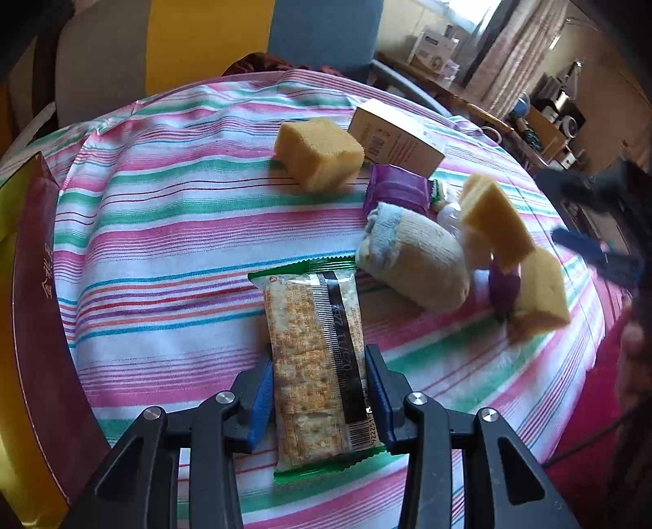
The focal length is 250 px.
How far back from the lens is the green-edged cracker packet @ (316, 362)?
It's about 103 mm away.
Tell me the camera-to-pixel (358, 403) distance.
Its depth is about 98 mm.
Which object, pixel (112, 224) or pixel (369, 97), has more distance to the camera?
Pixel (369, 97) is more distant.
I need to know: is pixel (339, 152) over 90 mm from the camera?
yep
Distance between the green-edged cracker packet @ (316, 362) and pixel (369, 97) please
About 413 mm, straight-line.
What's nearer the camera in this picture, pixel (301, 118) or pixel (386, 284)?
The closer one is pixel (386, 284).
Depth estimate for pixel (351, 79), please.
654 mm from the camera.
